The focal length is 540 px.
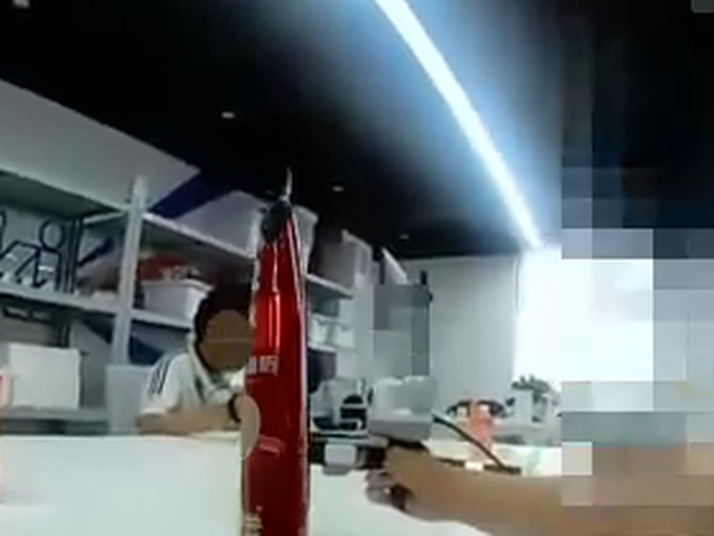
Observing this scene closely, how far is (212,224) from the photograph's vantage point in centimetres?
422.1

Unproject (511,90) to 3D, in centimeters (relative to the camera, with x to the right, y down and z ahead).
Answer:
(100.8, -114.2, 321.9)

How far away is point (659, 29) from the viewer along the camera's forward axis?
2.423 m

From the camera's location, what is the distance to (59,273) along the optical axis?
9.495 ft

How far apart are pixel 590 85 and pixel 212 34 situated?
2315 millimetres

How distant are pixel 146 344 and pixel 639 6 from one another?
3.577 m

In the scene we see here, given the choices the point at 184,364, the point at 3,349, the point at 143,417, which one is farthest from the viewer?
the point at 3,349

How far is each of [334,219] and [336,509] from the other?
15.124 feet

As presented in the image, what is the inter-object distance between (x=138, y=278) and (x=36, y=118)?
1286mm

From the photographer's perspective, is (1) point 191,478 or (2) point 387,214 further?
(2) point 387,214

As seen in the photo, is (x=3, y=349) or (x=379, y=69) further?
(x=379, y=69)

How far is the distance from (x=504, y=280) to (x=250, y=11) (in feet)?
11.743

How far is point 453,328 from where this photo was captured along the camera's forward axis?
5178 mm

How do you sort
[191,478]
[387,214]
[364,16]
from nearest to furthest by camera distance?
[191,478]
[364,16]
[387,214]

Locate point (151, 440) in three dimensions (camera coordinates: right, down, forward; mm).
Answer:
(-568, 477, 1360)

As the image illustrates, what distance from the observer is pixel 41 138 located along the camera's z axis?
2.810m

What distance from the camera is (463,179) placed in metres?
4.559

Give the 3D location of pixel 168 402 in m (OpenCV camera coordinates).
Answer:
(-0.605, 0.432, 1.625)

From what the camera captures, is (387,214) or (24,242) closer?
(24,242)

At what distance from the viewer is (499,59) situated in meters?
2.937

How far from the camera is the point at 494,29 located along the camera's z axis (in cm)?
268.0

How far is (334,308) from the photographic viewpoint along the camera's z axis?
5.028m

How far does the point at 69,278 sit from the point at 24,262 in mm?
324
